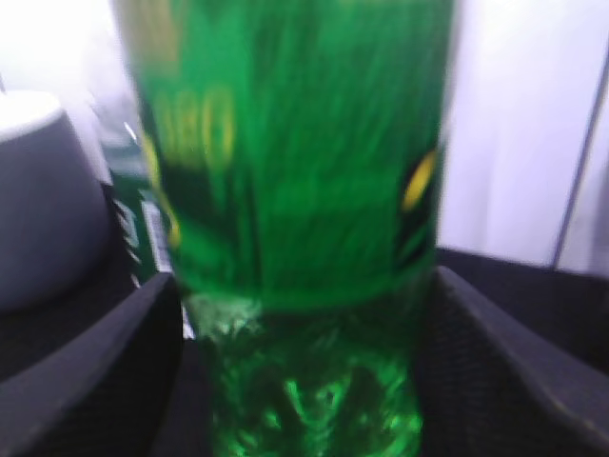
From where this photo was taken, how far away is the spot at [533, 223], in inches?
9.3 inches
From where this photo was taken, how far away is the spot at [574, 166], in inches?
8.7 inches
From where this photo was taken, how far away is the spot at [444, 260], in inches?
8.6 inches
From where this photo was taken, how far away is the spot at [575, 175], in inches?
8.7 inches
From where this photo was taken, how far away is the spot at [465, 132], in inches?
9.2 inches
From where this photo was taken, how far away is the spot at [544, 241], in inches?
9.4 inches
